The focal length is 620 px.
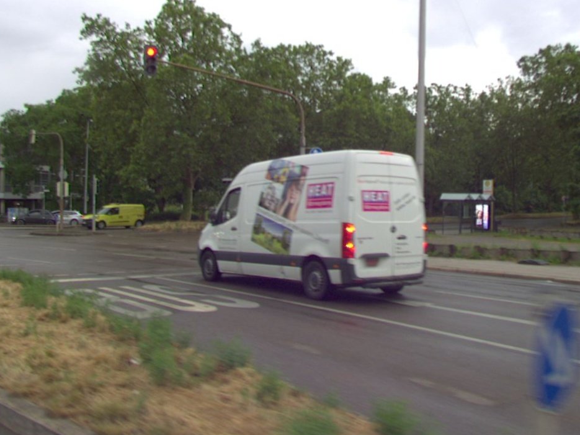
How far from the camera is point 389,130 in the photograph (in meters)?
51.2

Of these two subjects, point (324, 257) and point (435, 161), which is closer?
point (324, 257)

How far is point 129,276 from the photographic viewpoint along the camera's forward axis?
15.9m

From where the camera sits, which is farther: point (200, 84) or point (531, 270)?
point (200, 84)

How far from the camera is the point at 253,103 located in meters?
40.7

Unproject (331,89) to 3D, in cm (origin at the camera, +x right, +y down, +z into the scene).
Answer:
(339, -1002, 4928)

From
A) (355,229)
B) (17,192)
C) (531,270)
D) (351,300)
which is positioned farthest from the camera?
(17,192)

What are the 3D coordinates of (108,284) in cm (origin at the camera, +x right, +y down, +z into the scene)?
(-402, 144, 1407)

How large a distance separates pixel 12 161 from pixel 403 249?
6267 cm

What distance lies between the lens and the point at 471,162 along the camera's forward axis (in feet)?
216

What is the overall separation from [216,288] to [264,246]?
193 centimetres

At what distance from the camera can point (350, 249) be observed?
1011 cm

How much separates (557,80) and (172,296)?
58551 millimetres

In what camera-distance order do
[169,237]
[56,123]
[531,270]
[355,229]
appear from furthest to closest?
[56,123], [169,237], [531,270], [355,229]

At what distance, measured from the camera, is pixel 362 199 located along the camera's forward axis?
401 inches

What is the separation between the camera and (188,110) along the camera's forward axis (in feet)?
136

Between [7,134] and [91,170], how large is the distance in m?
9.78

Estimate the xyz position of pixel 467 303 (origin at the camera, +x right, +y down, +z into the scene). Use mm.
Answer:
(3105, 1457, 10688)

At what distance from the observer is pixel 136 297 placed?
11.7 meters

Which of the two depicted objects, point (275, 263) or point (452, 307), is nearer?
point (452, 307)

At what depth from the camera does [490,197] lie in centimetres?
4723

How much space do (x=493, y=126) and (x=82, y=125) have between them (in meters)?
48.2

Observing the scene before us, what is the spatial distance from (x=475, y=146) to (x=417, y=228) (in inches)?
2350
